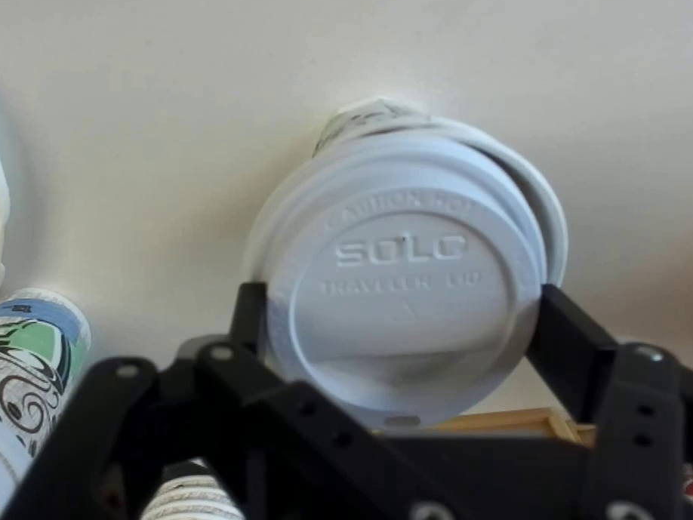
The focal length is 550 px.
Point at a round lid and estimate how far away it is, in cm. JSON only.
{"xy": [393, 254], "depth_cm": 14.6}
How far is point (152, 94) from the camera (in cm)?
27.5
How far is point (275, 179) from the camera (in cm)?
29.2
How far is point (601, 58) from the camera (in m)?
0.260
